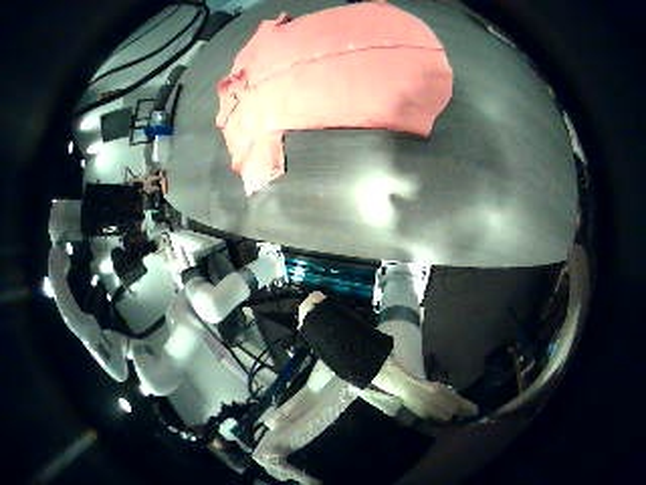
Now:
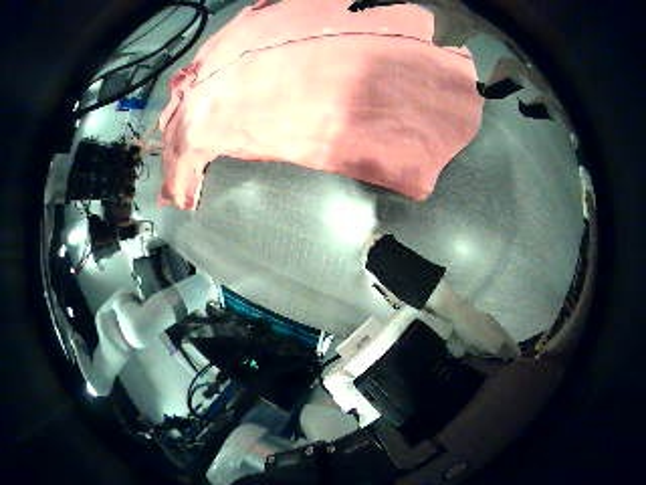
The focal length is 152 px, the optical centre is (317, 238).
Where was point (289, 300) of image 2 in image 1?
[356, 240]
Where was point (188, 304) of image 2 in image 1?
[259, 279]
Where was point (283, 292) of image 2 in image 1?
[351, 235]
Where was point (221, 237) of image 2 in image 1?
[297, 208]
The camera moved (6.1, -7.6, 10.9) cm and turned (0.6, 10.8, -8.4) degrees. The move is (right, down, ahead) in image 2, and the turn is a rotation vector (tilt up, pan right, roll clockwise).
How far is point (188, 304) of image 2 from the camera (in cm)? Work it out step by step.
Same point in image 1: (259, 279)
Lens distortion: too large to triangulate
Depth by eye ≈ 31.7 cm
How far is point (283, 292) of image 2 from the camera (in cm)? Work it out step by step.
Same point in image 1: (351, 235)
Lens distortion: small
Without the rotation = (351, 235) rotated by (-0.6, -10.8, 8.4) degrees = (322, 239)
Disparity in y = 239 - 292 = -53 px
Pixels from centre = 239 - 238 = 1 px
Depth = (focal length * move down - pixels from centre * move ahead) / disparity = (152 * (-7.6) - 1 * 10.9) / (-53) = (-1155.2 - 10.9) / (-53) = -1166.1 / (-53) = 22.0 cm
